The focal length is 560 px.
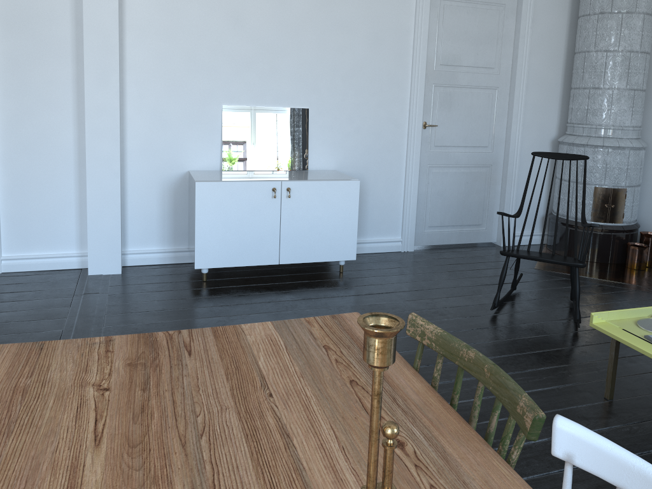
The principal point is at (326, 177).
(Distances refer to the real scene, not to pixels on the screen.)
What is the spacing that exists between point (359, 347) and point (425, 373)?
5.01 feet

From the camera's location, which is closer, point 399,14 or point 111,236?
point 111,236

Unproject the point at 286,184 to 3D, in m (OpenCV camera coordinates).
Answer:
(-0.28, 0.05, 4.01)

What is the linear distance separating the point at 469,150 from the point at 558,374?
2644mm

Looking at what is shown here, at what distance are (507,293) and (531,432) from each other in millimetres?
3112

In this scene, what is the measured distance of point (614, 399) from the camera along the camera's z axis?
261cm

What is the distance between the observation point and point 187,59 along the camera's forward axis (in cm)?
420

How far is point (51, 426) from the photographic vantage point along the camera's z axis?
104cm

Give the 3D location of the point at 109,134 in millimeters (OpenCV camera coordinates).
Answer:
(-1512, -305, 3923)

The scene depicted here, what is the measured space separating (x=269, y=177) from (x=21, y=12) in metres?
4.90

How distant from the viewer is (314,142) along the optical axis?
461cm

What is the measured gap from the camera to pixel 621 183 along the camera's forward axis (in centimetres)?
481

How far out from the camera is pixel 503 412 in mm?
2458

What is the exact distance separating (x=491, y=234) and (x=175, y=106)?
3137mm

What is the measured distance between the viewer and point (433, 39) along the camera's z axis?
4.87m

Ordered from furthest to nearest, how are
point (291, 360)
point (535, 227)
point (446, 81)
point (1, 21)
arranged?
point (535, 227) > point (446, 81) > point (1, 21) > point (291, 360)

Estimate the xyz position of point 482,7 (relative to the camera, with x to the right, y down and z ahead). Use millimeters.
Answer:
(1395, -1509, 4984)

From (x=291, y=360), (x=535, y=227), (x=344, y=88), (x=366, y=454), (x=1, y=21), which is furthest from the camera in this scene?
(x=535, y=227)

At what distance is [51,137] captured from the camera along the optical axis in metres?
3.99

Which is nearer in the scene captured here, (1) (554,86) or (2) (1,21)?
(2) (1,21)

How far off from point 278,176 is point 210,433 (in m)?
7.58

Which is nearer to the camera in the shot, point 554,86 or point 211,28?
point 211,28

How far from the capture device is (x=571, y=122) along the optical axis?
16.6 ft
